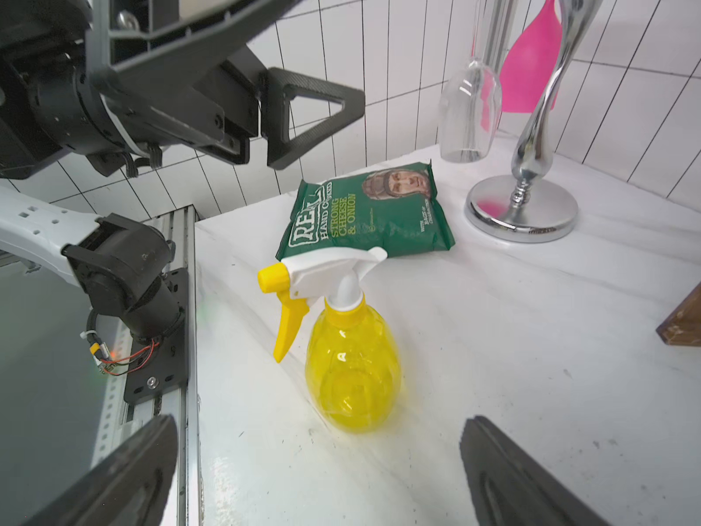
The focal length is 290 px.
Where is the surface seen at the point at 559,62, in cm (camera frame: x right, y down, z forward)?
(24.4, -22.0, 37.4)

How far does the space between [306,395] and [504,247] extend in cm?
34.1

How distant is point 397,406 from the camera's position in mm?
302

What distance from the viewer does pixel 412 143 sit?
75.6 cm

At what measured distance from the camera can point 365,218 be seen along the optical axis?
44.9cm

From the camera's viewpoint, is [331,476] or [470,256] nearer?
[331,476]

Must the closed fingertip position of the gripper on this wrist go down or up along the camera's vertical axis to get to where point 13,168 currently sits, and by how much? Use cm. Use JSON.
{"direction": "up", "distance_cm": 11.0}

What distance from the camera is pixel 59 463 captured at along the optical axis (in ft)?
0.902

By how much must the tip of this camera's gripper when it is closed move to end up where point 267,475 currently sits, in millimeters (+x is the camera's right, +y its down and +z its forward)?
(-68, 131, 168)

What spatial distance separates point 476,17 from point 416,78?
155 mm

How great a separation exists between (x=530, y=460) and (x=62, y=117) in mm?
278

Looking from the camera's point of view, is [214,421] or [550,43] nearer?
[214,421]

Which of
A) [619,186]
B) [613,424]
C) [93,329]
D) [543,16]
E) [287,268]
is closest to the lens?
[287,268]

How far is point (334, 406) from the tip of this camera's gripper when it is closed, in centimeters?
17.2

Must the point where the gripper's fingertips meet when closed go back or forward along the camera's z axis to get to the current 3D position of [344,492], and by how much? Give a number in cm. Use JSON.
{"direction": "forward", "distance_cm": 15.9}

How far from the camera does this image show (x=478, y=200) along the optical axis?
1.669 feet

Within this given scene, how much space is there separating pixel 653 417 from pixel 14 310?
84.5 centimetres

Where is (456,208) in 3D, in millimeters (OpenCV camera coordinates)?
(180, -88, 533)

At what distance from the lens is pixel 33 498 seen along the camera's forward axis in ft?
0.832

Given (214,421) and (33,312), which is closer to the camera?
(214,421)

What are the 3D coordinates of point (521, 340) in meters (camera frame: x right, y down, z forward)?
(0.187, 0.080, 0.346)

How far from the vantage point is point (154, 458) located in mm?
75

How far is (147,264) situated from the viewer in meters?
0.308

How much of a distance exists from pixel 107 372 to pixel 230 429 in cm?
18.3

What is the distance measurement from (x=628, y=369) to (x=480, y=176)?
38.5 centimetres

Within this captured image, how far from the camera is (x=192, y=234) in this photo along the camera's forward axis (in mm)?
543

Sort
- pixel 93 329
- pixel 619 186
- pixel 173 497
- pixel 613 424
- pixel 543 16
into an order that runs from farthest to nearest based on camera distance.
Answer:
pixel 619 186 → pixel 543 16 → pixel 93 329 → pixel 613 424 → pixel 173 497
